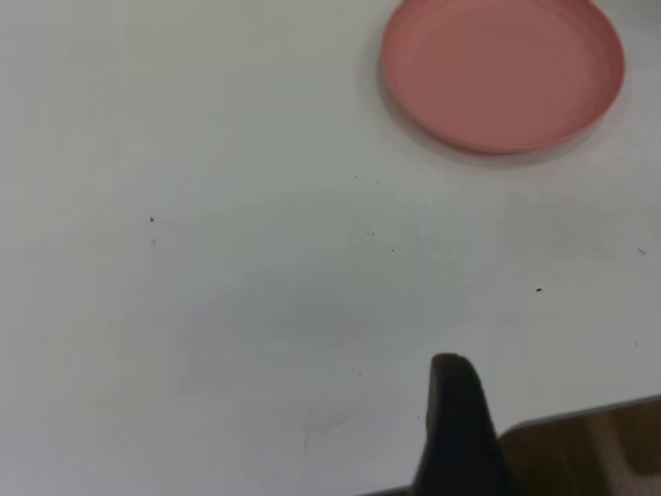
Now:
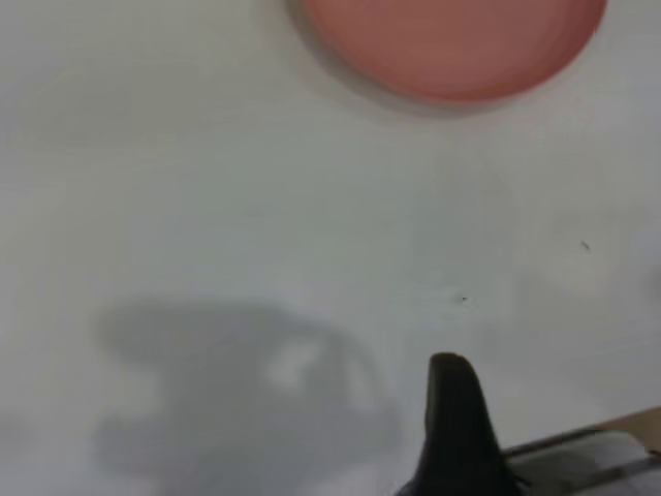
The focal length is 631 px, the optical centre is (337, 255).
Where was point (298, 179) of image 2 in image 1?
[407, 210]
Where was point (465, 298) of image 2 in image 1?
[546, 288]
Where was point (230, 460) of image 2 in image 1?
[361, 404]
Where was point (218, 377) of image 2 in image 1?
[351, 343]
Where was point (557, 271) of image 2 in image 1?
[624, 268]
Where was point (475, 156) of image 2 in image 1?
[542, 190]
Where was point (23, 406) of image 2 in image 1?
[215, 358]
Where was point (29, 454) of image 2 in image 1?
[216, 391]
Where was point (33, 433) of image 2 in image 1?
[220, 377]
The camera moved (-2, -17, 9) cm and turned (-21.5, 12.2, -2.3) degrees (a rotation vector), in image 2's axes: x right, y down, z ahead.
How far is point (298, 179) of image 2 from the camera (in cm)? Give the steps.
Same point in image 1: (407, 210)
Lens distortion: small
With the camera's turn undone = (407, 210) rotated by (21.5, -12.2, 2.3) degrees = (278, -47)
Shift in y = -47 - 179 = -226 px
Pixels from centre = -47 - 255 = -302 px
Depth = (focal length * move down - pixels from centre * move ahead) / shift = (631 * (-17) - (-302) * 9) / (-226) = (-10727 - (-2718)) / (-226) = -8009 / (-226) = 35.4 cm
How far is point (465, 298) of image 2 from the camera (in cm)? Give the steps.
Same point in image 1: (546, 288)
Lens distortion: small
With the camera's turn undone = (546, 288) rotated by (21.5, -12.2, 2.3) degrees = (413, 53)
Shift in y = 53 - 298 = -245 px
Pixels from centre = 53 - 255 = -202 px
Depth = (focal length * move down - pixels from centre * move ahead) / shift = (631 * (-17) - (-202) * 9) / (-245) = (-10727 - (-1818)) / (-245) = -8909 / (-245) = 36.4 cm
